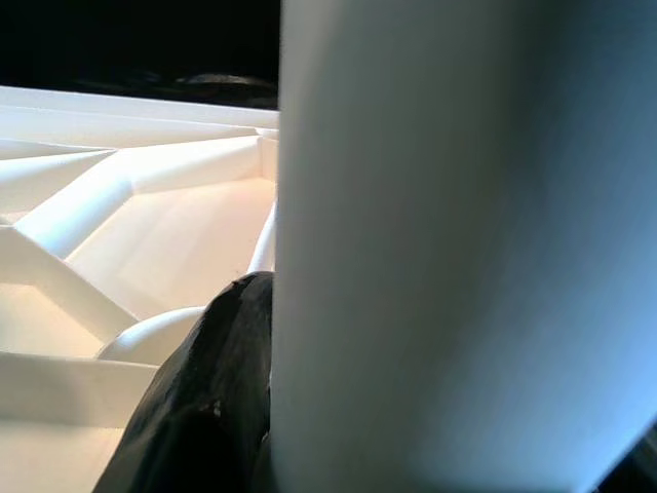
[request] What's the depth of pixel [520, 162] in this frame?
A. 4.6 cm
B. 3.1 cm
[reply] A. 4.6 cm
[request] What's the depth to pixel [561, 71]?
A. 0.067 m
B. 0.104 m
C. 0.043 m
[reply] C. 0.043 m
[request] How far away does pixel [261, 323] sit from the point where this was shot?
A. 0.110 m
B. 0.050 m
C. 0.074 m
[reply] C. 0.074 m
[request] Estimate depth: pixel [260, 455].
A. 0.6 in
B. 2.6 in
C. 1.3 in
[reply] B. 2.6 in
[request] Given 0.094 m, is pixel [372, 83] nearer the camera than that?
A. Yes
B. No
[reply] A. Yes
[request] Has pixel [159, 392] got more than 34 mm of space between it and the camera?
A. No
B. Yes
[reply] B. Yes
